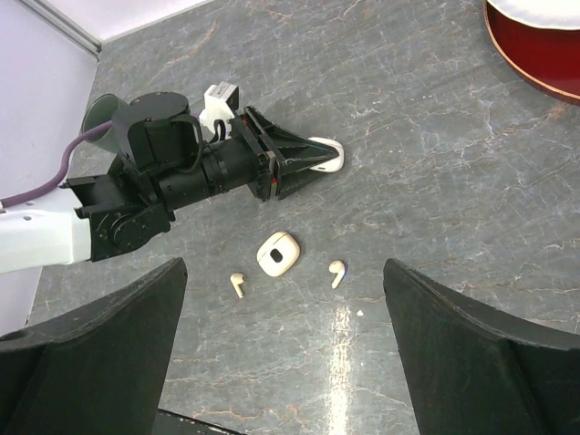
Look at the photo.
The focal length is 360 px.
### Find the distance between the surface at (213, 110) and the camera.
44.0 centimeters

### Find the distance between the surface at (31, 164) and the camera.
74.6 centimeters

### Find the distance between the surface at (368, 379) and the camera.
37.0 centimeters

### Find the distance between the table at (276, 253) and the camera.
43.4 centimeters

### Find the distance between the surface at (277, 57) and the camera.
55.6 centimeters

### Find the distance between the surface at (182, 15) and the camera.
70.8 centimeters

